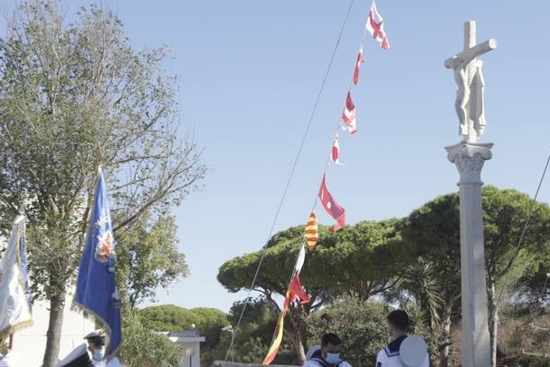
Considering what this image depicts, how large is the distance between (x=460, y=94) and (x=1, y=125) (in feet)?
45.3

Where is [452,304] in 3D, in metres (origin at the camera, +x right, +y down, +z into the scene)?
(7.52, 5.08, 41.18)

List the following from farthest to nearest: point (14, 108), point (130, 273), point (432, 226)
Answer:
point (432, 226) > point (130, 273) > point (14, 108)

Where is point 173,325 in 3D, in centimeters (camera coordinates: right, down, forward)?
(-729, 1021, 7090)

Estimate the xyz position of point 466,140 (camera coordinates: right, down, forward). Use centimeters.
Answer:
(197, -44, 1014)

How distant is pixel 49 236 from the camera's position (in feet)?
72.0

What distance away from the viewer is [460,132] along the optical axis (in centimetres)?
1025

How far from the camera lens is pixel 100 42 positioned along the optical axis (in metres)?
22.9

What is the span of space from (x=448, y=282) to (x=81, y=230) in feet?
72.1

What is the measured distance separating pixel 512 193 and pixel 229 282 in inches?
827

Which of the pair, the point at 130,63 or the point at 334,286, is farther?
the point at 334,286

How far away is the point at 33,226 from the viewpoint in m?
21.9

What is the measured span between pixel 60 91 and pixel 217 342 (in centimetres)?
4438

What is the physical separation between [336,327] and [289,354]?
17007 millimetres

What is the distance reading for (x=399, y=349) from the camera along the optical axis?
356 inches

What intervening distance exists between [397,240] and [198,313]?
3344cm

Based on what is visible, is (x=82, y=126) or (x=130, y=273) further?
(x=130, y=273)

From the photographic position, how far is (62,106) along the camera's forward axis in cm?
2227

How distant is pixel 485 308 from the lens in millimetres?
9884

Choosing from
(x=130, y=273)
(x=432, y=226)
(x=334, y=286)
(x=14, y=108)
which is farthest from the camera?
(x=334, y=286)

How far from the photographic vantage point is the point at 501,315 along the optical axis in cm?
4653

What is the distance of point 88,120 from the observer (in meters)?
21.8
